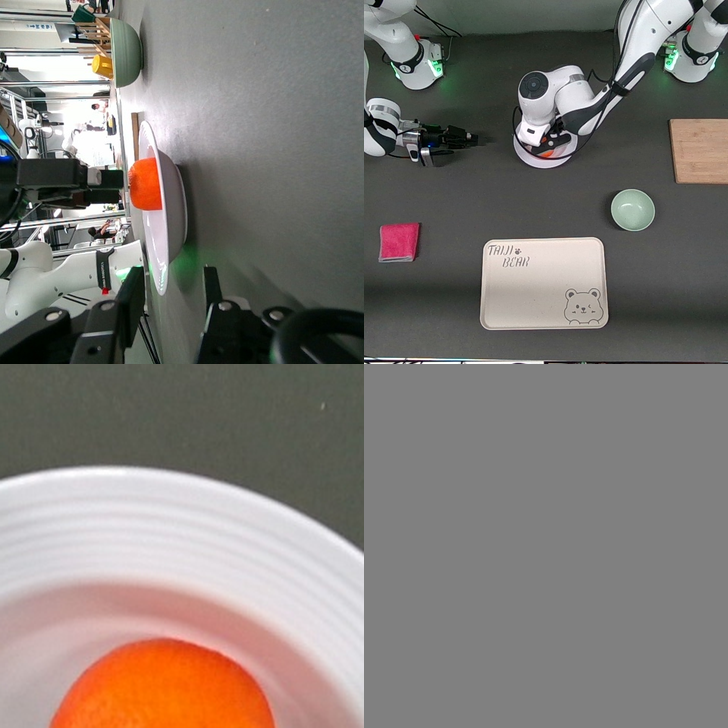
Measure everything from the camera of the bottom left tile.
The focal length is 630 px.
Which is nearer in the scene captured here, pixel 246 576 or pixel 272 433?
pixel 246 576

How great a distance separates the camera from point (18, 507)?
0.17 meters

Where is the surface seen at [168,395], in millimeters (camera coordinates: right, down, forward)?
(-4, -44, 193)

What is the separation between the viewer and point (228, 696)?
16.4cm

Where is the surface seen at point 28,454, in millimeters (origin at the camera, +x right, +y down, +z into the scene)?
(-48, -28, 198)

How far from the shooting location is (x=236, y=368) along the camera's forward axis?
192mm

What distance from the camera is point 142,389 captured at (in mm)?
194

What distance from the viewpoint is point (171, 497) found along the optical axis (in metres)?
0.16

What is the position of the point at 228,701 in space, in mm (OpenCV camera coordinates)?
(12, 41, 162)

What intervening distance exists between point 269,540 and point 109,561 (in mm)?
43

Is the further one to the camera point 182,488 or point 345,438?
point 345,438

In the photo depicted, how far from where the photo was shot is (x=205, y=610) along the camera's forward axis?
0.581 feet

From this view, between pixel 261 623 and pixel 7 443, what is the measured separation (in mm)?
95

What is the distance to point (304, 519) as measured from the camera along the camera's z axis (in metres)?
0.16

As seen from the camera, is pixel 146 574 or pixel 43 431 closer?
pixel 146 574

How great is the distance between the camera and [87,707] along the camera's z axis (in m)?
0.16

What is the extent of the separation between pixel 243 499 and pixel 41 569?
0.06m

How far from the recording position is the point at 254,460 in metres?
0.20

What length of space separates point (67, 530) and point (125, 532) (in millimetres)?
16

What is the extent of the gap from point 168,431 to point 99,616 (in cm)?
6.0

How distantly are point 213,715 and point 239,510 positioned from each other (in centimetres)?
5.2
